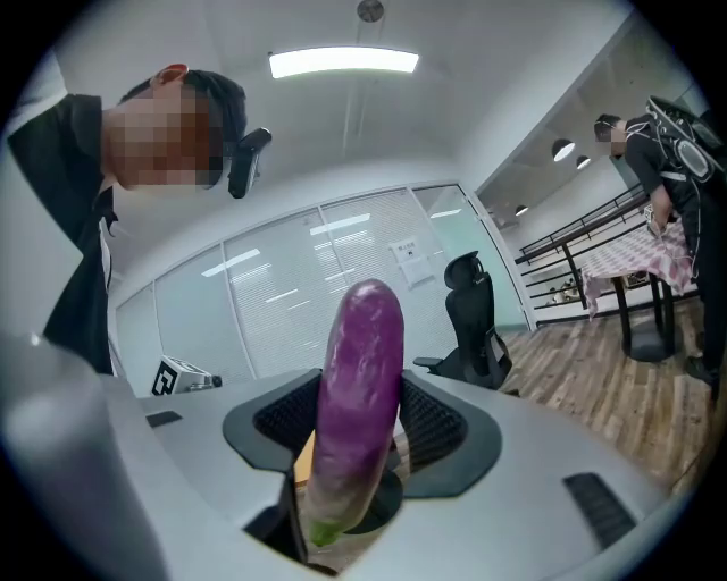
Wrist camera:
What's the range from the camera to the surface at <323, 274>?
1.54 meters.

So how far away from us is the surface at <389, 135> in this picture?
1.99 meters.

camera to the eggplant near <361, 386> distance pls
0.08 meters.

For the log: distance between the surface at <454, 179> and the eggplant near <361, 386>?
2.98 meters.

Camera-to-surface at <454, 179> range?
2.15 meters.

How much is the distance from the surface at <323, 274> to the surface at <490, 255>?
2.11 meters.

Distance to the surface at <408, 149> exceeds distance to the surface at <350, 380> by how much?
2.04 meters.

